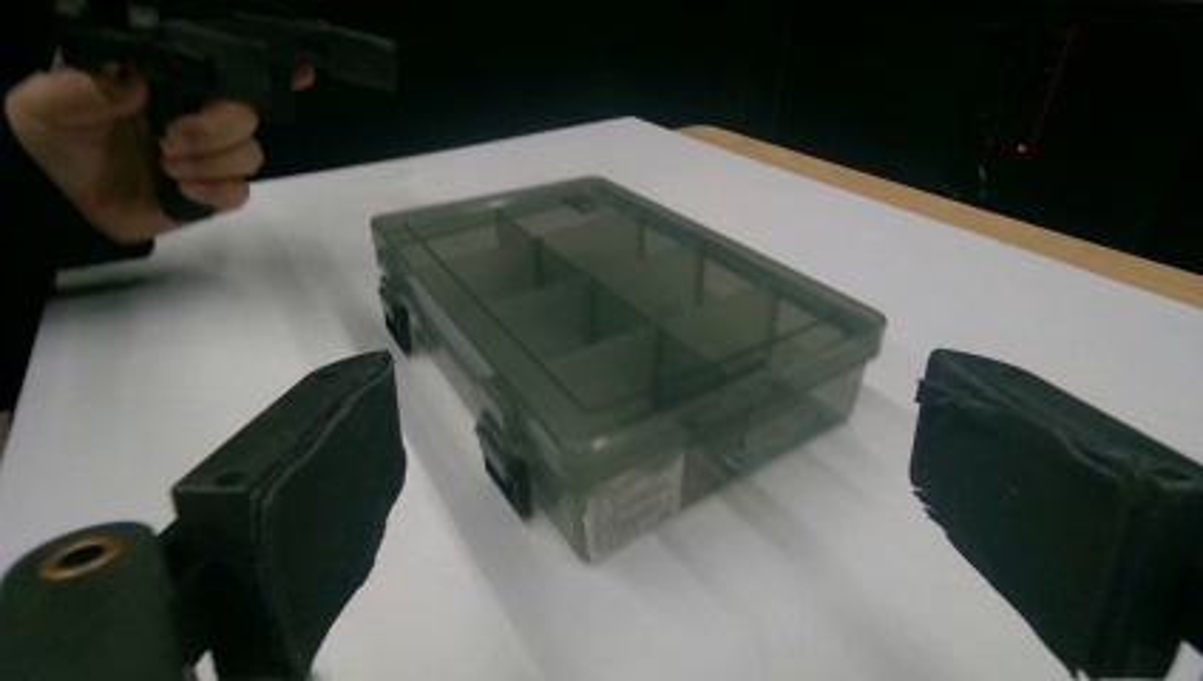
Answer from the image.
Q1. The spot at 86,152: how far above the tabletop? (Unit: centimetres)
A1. 8.1 cm

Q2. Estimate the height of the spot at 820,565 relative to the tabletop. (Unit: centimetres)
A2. 0.0 cm

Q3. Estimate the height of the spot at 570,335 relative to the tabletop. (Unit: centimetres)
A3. 1.7 cm

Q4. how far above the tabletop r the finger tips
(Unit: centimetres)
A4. 9.5 cm

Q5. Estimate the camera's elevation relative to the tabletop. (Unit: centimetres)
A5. 16.2 cm

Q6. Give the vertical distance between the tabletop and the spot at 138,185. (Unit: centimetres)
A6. 6.0 cm

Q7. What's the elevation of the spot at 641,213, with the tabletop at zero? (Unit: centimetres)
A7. 4.0 cm

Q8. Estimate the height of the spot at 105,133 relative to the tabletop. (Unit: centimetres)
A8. 8.9 cm

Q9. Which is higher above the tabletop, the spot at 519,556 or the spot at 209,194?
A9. The spot at 209,194

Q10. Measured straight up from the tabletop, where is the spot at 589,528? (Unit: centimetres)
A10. 1.8 cm

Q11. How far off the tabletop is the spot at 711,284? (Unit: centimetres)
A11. 2.3 cm

